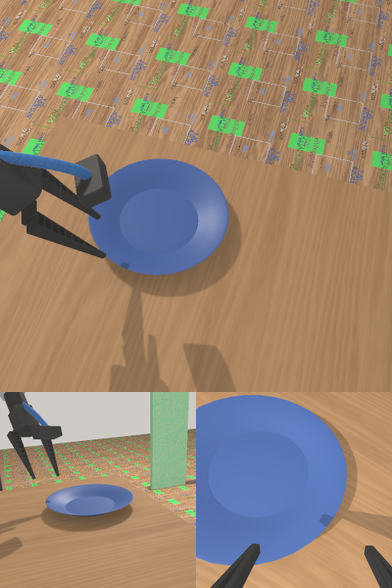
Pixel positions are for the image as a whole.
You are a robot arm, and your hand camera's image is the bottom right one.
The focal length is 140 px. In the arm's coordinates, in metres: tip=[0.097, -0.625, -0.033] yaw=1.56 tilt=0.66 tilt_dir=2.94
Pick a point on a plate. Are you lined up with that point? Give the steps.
Plate: pixel (257, 478)
Spot straight below the gripper: (305, 545)
Gap right in the picture ≈ -0.059 m
Gap up in the picture ≈ 0.073 m
Picture right, in the arm's axes = (cos(yaw), sin(yaw)) = (cos(1.56), sin(1.56)) = (0.011, 1.000)
Picture up, in the arm's axes = (-sin(yaw), cos(yaw)) = (-1.000, 0.011)
Move = gap right · picture right + gap up · picture up = -0.059 · (0.011, 1.000) + 0.073 · (-1.000, 0.011) = (-0.074, -0.058) m
Goal = tip + move = (0.097, -0.625) + (-0.074, -0.058) = (0.023, -0.683) m
Distance to move = √((-0.074)² + (-0.058)²) = 0.094 m
Lined up (within 0.02 m)? 0.094 ≥ 0.02, so no
